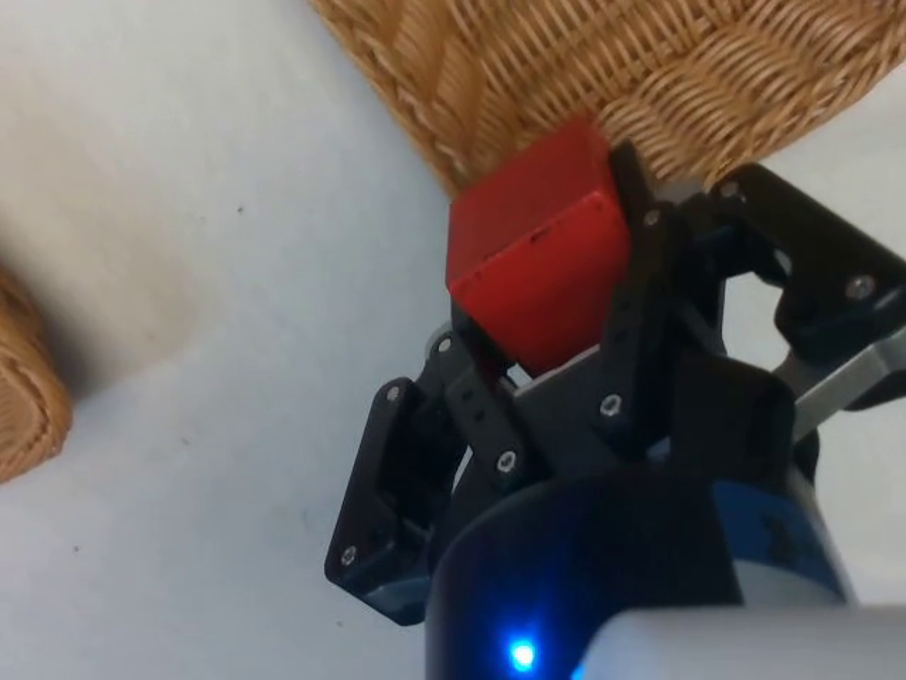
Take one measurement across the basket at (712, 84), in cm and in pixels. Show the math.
True size ≈ 16.8 cm
Edges: (382, 97), (861, 97)
Size in the image = 861 - 382 = 479 px
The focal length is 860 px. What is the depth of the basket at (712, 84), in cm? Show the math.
Distance = focal length · true size / size in the image = 860 · 16.8 / 479 = 30.2 cm
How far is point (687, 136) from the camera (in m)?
0.331
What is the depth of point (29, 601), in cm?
54.1
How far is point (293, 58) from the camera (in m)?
0.350
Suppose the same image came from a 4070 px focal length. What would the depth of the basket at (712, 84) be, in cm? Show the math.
Distance = focal length · true size / size in the image = 4070 · 16.8 / 479 = 142.7 cm
